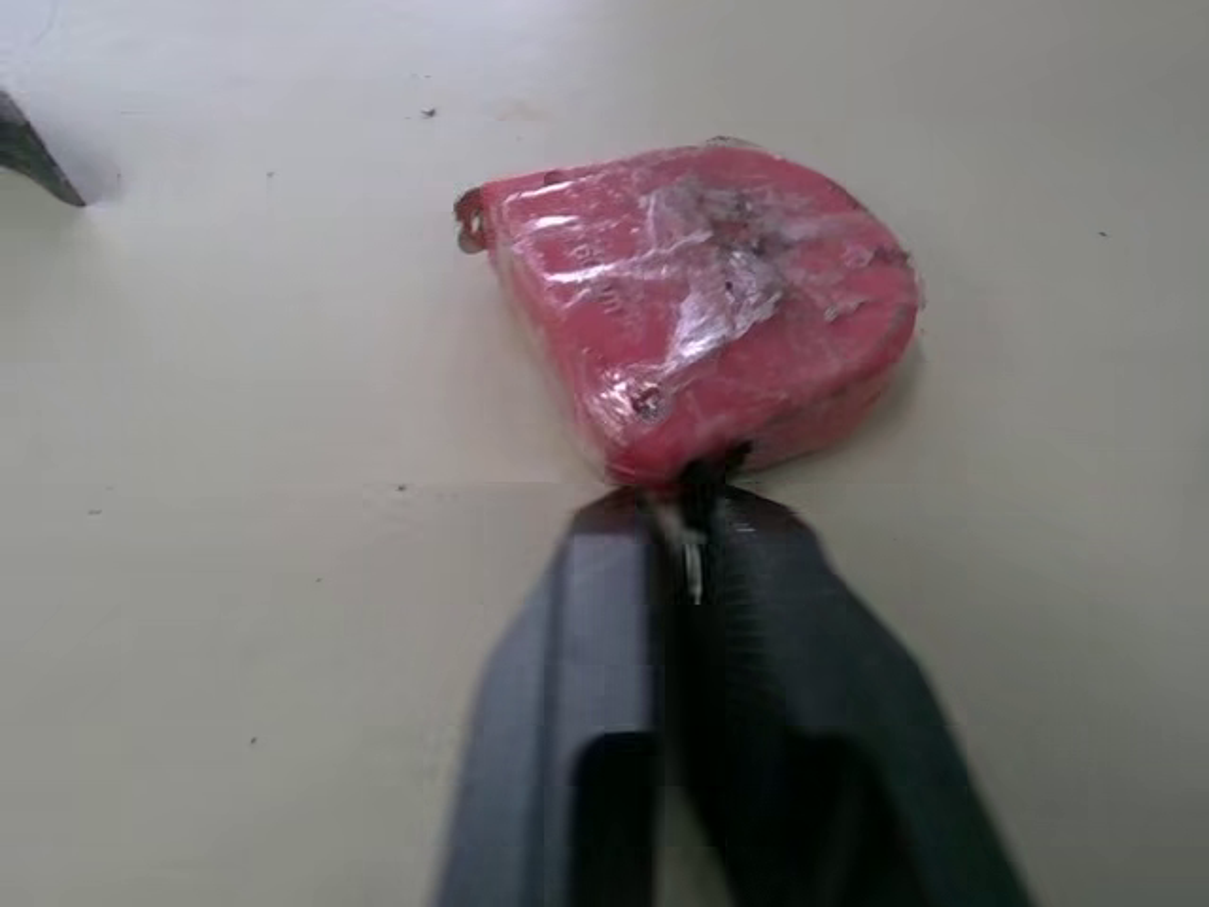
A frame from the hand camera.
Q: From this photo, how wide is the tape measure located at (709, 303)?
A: Around 5.2 cm across.
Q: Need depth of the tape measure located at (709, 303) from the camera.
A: 9.5 cm.
